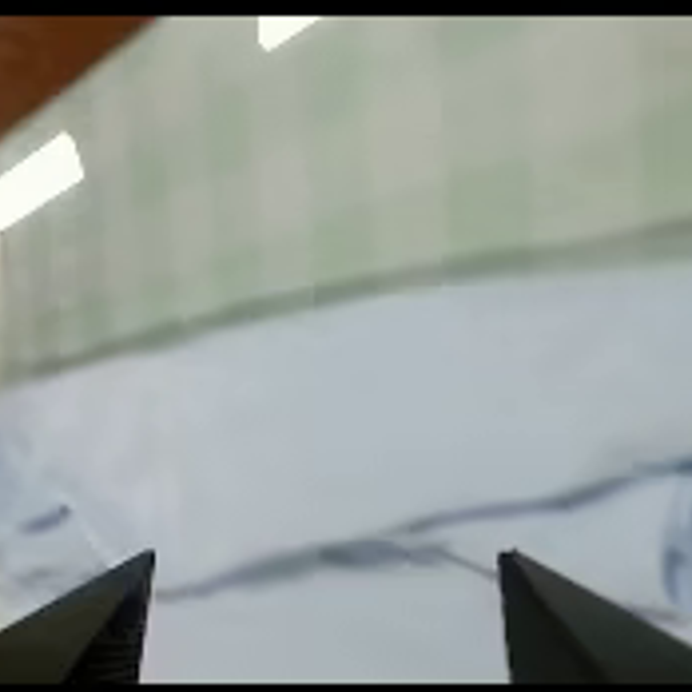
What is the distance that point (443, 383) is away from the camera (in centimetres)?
35.0

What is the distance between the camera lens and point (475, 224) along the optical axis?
0.331 meters

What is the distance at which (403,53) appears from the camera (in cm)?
35.3

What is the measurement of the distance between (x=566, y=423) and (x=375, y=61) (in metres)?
0.161

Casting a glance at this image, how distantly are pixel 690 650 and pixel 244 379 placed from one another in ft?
1.067

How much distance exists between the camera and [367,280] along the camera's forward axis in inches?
14.80

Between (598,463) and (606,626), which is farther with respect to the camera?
(598,463)

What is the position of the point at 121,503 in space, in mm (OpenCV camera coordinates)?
(-141, 98, 562)

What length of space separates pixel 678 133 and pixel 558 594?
16.1cm

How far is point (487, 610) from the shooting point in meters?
0.343

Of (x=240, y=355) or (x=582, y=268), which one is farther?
(x=240, y=355)

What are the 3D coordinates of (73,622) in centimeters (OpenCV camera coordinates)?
(-4.6, 4.7, 15.0)

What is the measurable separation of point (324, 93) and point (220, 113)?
7.9cm

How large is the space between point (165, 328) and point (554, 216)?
0.859 ft

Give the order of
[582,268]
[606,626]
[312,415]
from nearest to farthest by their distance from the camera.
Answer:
1. [606,626]
2. [582,268]
3. [312,415]

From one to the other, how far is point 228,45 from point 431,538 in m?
0.248

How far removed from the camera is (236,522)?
467 millimetres

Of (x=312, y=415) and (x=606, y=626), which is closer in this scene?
(x=606, y=626)

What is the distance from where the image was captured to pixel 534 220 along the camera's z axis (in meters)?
0.311

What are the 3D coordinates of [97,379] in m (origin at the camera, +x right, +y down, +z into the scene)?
(-0.158, 0.021, 0.573)

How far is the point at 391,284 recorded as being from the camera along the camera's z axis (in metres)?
0.366

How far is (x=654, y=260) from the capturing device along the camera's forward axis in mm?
279

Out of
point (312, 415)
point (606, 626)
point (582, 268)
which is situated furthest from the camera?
point (312, 415)
